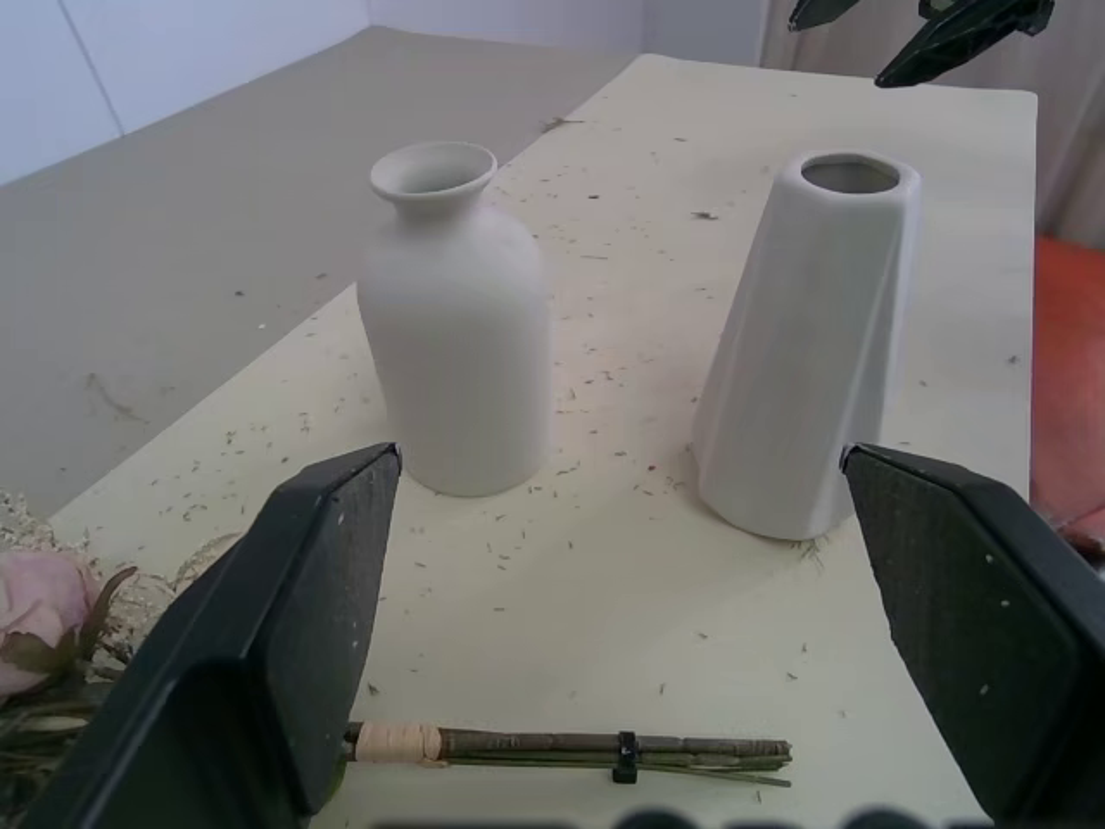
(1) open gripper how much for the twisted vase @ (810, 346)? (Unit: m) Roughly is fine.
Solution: Something like 0.06 m.
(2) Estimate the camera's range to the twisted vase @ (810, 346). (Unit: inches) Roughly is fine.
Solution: Roughly 9 in.
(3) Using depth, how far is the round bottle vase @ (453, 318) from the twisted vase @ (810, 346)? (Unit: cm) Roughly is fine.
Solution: It comes to 12 cm.
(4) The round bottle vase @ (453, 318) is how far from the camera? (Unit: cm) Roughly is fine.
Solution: Roughly 25 cm from the viewpoint.
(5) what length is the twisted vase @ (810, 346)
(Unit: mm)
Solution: Somewhere around 146 mm.
